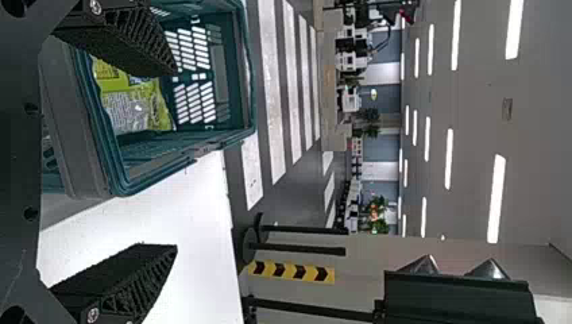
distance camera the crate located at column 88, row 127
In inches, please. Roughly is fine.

8 inches

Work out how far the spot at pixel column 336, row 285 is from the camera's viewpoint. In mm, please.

2517 millimetres

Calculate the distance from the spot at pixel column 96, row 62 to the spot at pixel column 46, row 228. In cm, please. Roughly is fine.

18 centimetres

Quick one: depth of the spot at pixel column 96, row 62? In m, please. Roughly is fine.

0.32 metres

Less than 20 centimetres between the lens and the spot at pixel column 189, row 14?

no

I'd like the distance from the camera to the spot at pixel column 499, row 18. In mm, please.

3724 millimetres

